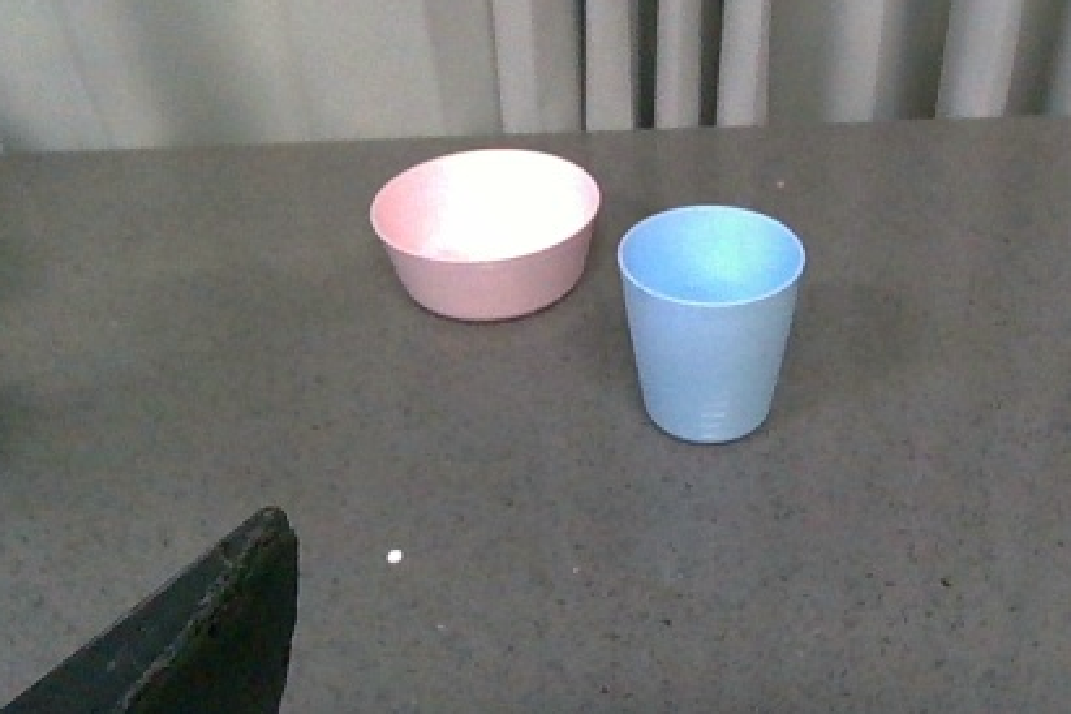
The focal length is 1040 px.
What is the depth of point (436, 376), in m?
0.493
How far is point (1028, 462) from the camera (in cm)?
43.5
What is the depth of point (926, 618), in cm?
36.9
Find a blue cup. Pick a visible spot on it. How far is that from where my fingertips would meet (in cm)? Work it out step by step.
Where the fingertips would meet: pixel (718, 532), depth ≈ 10.0 cm
Blue cup: pixel (715, 272), depth ≈ 46.6 cm
Ahead = object depth − fingertip depth = 46.6 − 10.0 = 36.6 cm
Right of the fingertips ≈ 2.7 cm
Down from the fingertips ≈ -3.4 cm
Total distance = √(ahead² + right² + down²) = √(36.6² + 2.7² + (-3.4)²) = 36.9 cm
